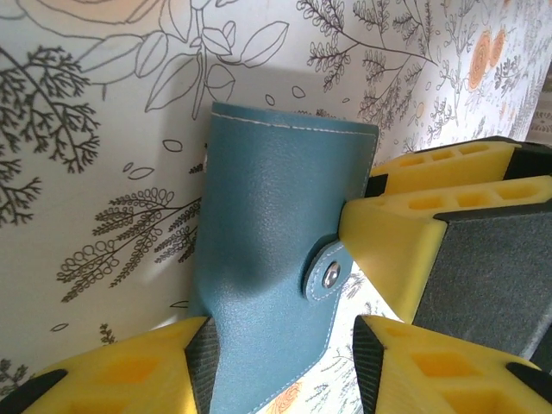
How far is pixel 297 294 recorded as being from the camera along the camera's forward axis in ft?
0.370

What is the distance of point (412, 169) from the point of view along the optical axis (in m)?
0.132

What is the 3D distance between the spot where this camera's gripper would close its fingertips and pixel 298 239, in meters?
0.027

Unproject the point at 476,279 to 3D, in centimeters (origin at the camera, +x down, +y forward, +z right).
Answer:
(1.9, 9.1, 5.4)

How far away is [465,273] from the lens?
91mm

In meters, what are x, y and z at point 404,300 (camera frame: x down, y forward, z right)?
(0.028, 0.099, 0.037)

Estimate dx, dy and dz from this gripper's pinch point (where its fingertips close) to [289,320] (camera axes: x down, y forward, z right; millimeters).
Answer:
(4, 21, 2)

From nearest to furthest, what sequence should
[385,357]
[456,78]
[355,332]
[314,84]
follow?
[385,357] → [355,332] → [314,84] → [456,78]

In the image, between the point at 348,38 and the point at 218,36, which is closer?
the point at 218,36

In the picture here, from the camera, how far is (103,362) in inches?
2.64

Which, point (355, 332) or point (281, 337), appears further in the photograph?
point (281, 337)

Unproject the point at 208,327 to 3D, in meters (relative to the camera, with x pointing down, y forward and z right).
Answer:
(0.030, 0.085, -0.018)

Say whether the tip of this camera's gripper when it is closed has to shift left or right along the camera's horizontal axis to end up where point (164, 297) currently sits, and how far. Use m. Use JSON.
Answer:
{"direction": "left", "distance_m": 0.034}

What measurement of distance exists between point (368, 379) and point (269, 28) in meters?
0.096

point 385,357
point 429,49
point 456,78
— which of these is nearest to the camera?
point 385,357

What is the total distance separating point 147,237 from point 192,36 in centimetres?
5.0

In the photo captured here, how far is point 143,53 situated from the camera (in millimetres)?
71

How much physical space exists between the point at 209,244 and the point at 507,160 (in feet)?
0.365

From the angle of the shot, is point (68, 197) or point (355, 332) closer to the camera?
point (68, 197)

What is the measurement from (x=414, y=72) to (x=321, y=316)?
0.127 metres

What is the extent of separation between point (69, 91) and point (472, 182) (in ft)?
0.432

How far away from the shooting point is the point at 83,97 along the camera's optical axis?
0.065 meters

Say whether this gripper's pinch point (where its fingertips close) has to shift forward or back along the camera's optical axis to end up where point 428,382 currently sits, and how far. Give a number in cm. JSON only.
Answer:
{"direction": "back", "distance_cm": 3.5}

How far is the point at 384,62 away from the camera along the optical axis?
14.3cm

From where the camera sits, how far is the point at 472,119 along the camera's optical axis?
0.269 meters

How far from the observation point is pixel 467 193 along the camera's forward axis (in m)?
0.099

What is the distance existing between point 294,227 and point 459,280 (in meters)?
0.048
